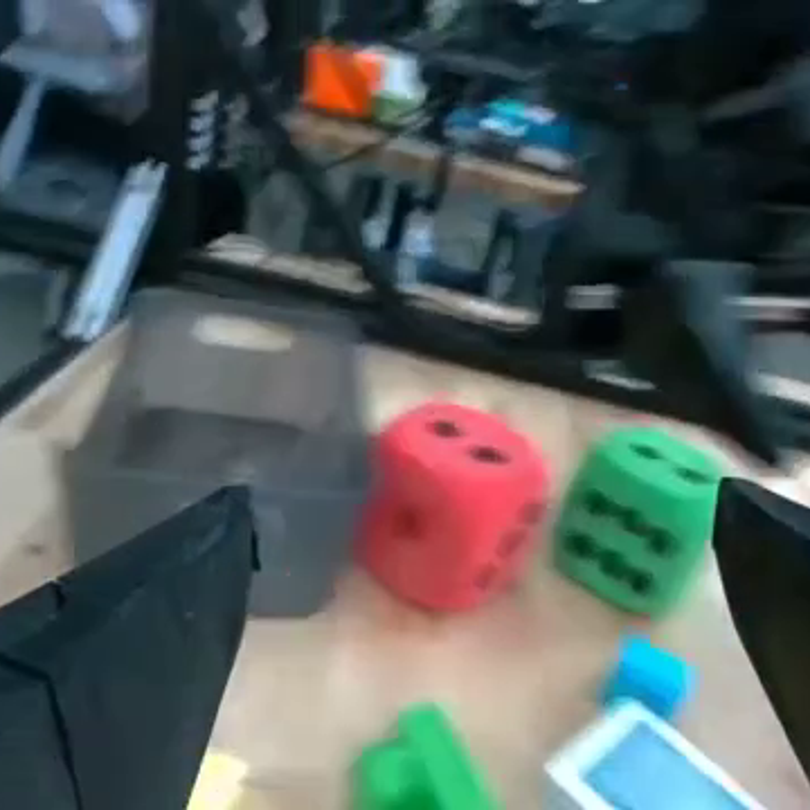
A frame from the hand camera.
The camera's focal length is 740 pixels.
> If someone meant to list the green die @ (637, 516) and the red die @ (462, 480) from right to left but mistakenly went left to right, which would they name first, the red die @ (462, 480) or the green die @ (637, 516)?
the red die
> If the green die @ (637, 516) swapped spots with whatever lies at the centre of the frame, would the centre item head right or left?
right
